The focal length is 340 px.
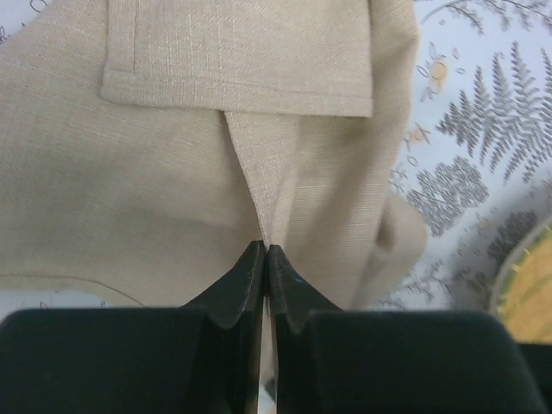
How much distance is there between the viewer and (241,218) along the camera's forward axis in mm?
174

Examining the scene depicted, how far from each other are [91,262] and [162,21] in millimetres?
114

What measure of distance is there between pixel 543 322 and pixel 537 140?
159 mm

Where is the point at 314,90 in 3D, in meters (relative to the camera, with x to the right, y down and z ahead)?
(0.020, -0.054, 0.152)

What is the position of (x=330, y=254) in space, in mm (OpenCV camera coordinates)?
(30, 22, 168)

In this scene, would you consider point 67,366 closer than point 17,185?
Yes

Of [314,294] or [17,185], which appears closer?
[314,294]

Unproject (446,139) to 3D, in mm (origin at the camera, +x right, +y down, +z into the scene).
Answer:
(123, -49, 233)

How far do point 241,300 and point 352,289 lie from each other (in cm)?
10.4

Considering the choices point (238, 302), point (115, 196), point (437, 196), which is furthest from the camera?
point (437, 196)

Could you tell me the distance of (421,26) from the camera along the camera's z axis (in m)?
0.211

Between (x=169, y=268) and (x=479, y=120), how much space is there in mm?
233

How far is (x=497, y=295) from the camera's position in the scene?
0.747 feet

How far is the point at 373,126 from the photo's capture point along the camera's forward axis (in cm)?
17.4

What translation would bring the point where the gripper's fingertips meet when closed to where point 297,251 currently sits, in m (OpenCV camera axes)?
(0.016, 0.003, 0.026)

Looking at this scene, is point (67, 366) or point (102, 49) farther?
point (102, 49)

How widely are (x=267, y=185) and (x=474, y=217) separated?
0.196 metres

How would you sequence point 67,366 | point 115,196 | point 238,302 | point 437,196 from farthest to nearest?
point 437,196 → point 115,196 → point 238,302 → point 67,366

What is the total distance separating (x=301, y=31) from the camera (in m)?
0.152

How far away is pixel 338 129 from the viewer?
0.591 ft

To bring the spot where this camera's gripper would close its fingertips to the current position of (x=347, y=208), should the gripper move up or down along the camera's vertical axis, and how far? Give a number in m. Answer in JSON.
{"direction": "up", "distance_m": 0.019}

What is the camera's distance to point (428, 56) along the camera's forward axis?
0.217 meters

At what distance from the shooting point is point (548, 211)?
0.924 feet

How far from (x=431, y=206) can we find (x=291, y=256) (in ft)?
0.410

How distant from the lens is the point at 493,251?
26.8 centimetres

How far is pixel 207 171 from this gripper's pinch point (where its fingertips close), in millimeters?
44

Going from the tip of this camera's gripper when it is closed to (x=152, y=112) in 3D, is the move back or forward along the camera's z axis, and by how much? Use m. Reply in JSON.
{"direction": "back", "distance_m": 0.018}
